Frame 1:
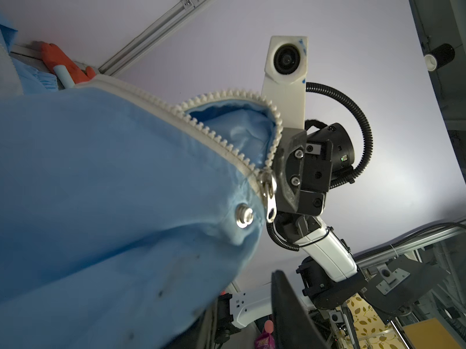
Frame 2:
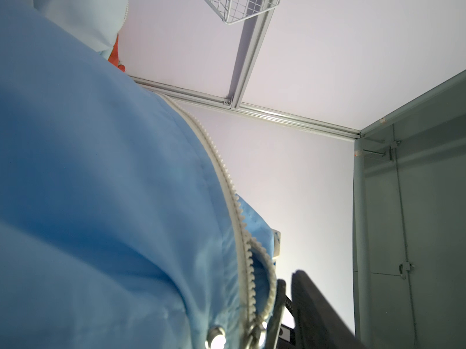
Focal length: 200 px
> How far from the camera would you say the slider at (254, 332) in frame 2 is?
0.093 metres
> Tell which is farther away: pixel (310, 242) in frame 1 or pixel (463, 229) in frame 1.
pixel (463, 229) in frame 1
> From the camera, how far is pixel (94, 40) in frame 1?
0.570 metres
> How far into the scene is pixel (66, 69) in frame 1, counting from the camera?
0.497 metres
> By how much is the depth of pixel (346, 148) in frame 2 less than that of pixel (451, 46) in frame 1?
0.832 metres
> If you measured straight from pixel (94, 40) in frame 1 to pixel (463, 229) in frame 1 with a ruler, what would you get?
1.287 metres
